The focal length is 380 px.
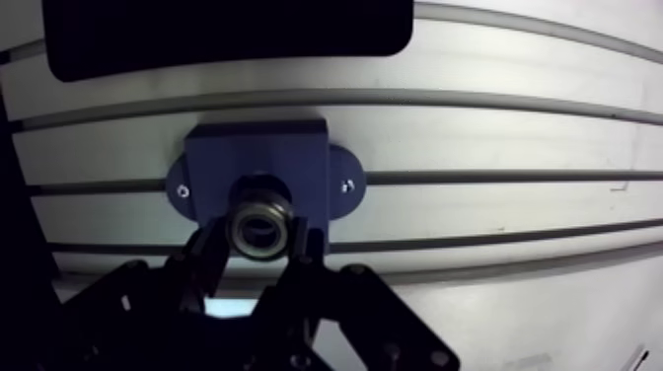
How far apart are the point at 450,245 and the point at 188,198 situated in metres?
0.177

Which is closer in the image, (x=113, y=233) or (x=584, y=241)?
(x=113, y=233)

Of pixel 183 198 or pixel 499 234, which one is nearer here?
pixel 183 198

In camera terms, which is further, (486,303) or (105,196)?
(486,303)

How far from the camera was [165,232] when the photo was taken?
237 mm

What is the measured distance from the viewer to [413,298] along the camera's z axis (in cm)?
26.3

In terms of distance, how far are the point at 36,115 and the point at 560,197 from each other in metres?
0.377

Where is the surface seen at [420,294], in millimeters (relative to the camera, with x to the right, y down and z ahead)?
(67, 71, 262)

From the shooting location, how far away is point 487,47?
0.191m

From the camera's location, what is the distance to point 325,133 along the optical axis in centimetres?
18.9

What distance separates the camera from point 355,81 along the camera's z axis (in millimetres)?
199

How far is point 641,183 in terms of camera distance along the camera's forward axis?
0.239m

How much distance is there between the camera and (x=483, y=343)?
0.963 feet

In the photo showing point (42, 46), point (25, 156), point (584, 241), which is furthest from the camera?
point (584, 241)

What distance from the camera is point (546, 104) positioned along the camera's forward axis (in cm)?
21.3

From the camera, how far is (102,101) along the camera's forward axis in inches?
7.62

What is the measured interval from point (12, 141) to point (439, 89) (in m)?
0.289

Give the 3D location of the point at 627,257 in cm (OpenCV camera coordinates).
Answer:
(28.0, 5.7, 26.7)

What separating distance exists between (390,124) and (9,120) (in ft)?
0.854

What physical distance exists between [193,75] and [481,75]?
0.164 m

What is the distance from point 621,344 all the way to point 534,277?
237 mm

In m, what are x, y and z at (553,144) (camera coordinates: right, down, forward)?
(0.153, -0.035, 0.221)

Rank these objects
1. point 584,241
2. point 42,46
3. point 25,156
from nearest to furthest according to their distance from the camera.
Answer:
point 42,46
point 25,156
point 584,241
